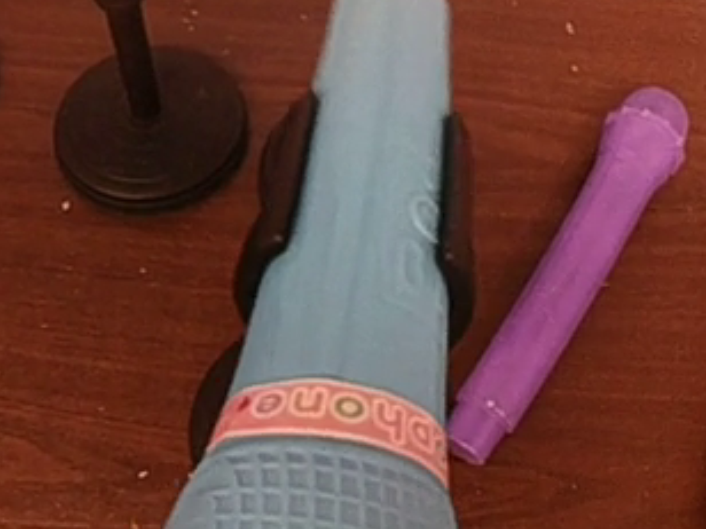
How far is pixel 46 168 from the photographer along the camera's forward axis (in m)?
0.406

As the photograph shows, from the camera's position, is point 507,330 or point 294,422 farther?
point 507,330

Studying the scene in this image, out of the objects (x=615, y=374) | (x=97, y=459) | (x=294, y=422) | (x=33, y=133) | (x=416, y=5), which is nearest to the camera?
(x=294, y=422)

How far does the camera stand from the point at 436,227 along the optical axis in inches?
5.64

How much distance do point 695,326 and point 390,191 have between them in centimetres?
31.7

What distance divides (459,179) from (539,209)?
28.2 centimetres

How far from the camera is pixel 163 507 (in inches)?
13.17

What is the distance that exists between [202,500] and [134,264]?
30.4 centimetres

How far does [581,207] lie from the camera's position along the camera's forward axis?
39.3cm

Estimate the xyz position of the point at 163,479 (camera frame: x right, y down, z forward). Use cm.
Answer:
(-8.5, 10.0, 34.0)

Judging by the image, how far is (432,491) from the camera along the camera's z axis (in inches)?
4.08

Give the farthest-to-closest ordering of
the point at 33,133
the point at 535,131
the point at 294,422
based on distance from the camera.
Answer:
the point at 535,131
the point at 33,133
the point at 294,422

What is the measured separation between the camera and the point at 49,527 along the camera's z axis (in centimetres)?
32.4

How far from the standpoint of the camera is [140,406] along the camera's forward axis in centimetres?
35.4

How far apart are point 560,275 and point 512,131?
10.9 cm

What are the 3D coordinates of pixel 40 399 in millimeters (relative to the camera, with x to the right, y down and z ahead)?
(-148, 67, 350)

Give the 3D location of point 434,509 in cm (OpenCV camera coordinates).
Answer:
(1.1, 3.3, 10.1)

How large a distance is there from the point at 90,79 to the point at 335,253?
33.9cm

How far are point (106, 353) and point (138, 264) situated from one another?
0.050 m

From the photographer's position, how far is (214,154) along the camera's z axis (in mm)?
401

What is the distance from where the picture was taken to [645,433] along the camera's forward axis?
36.9 cm

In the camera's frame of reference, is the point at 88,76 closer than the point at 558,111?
Yes

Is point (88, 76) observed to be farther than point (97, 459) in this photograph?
Yes
